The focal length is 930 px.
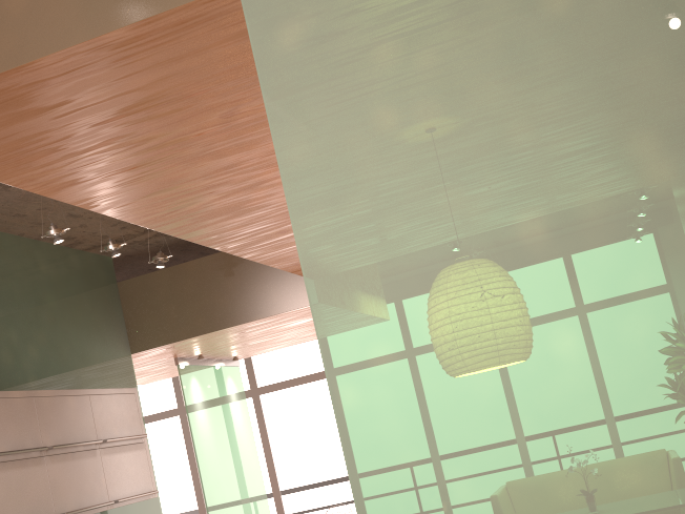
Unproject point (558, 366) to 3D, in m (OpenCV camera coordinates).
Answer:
(0.24, 0.12, 1.03)

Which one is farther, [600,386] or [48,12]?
[48,12]

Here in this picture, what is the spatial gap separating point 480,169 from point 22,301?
5.40 metres

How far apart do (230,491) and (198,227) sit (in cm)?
421

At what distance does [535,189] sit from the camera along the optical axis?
1.07 metres

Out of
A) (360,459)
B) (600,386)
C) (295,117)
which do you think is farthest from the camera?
(295,117)

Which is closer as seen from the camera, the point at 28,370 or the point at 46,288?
the point at 28,370

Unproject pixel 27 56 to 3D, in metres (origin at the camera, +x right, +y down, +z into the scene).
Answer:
(-0.85, -0.54, 2.56)

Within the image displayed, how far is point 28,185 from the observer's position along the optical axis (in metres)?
3.49

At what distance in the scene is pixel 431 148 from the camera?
1.11 metres

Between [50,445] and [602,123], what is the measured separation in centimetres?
473

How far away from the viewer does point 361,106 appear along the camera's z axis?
1.14 m

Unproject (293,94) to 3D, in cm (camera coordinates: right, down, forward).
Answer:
(-6, -20, 117)

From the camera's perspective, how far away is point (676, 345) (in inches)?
39.4

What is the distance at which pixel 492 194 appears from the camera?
1.08 metres

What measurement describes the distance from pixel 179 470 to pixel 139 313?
5.07m

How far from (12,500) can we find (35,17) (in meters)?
3.02

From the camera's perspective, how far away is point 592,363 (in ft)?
3.36

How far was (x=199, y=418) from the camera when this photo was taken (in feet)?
26.2

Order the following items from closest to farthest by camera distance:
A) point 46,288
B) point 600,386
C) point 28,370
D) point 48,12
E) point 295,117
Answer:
point 600,386, point 295,117, point 48,12, point 28,370, point 46,288

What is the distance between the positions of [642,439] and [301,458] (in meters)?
10.5

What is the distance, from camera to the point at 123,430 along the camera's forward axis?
5.96 m

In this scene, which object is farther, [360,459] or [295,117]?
[295,117]
